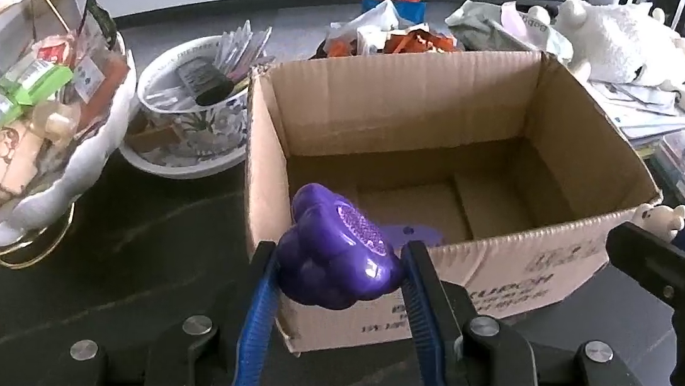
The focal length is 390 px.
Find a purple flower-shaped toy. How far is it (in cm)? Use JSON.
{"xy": [333, 257], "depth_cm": 9.4}
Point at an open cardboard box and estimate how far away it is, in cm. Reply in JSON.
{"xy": [578, 118], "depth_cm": 24.3}
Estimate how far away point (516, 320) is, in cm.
27.2
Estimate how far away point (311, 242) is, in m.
0.095
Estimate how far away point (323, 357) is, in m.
0.260
